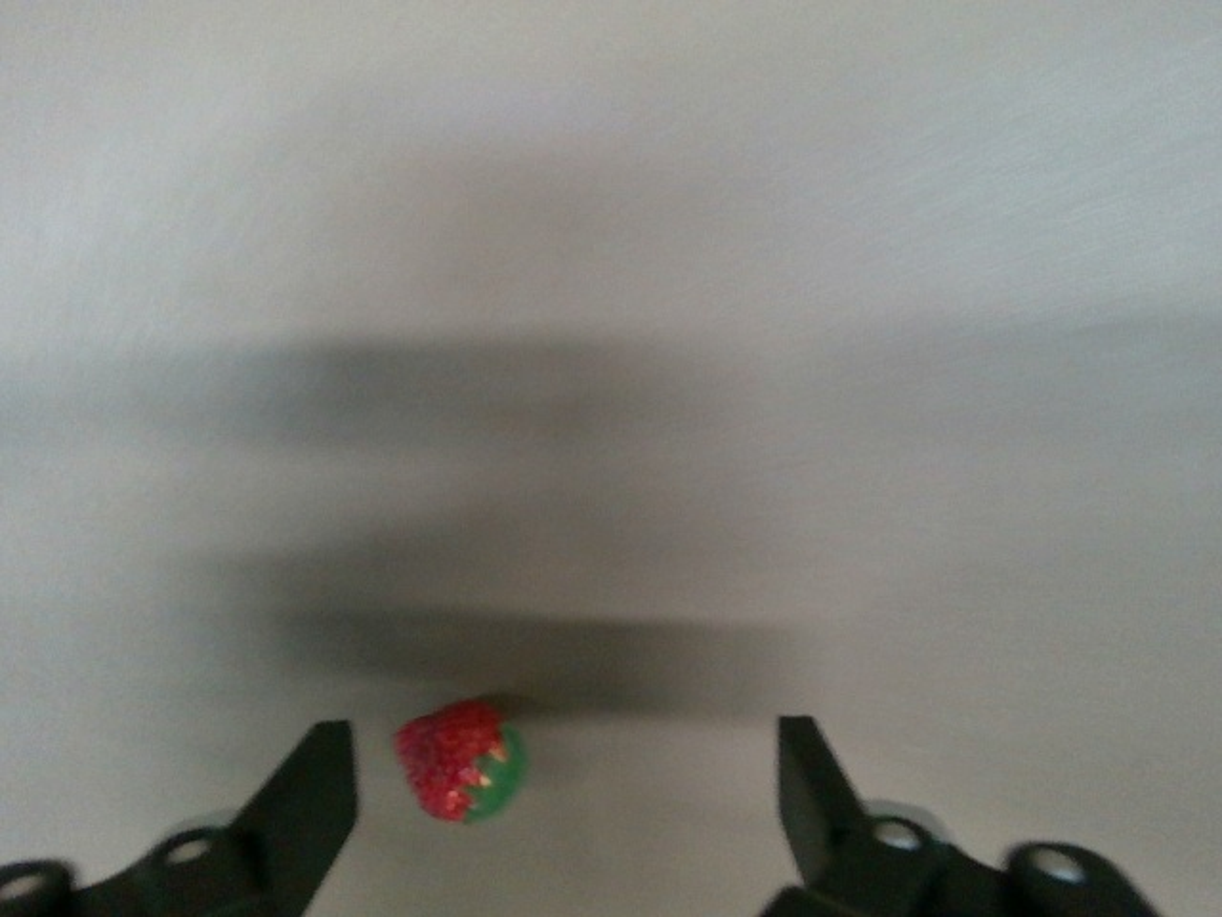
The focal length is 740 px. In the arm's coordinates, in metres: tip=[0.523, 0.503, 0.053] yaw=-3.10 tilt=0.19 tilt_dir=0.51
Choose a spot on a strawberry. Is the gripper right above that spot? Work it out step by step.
Strawberry: pixel (461, 753)
Spot straight below the gripper: (605, 635)
Error right in the picture ~ -0.036 m
Error up in the picture ~ -0.028 m
Picture right, in the arm's axes = (cos(yaw), sin(yaw)) = (cos(-3.10), sin(-3.10)) = (-0.999, -0.042)
Picture up, in the arm's axes = (-sin(yaw), cos(yaw)) = (0.042, -0.999)
Move = error right * picture right + error up * picture up = -0.036 * (-0.999, -0.042) + (-0.028) * (0.042, -0.999) = (0.035, 0.029) m
Goal = tip + move = (0.523, 0.503) + (0.035, 0.029) = (0.558, 0.532) m
Length of the move = sqrt(0.035**2 + 0.029**2) = 0.045 m
Lined up (within 0.02 m)? 0.045 >= 0.02, so no
